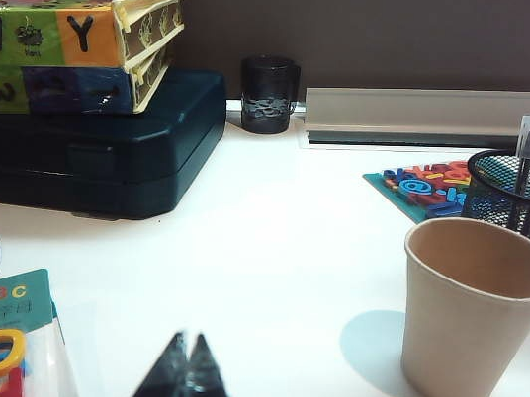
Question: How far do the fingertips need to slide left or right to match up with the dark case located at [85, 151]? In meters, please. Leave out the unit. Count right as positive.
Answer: -0.130

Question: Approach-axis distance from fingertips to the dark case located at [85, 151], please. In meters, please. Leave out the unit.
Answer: 0.308

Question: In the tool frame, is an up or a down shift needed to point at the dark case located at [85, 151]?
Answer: down

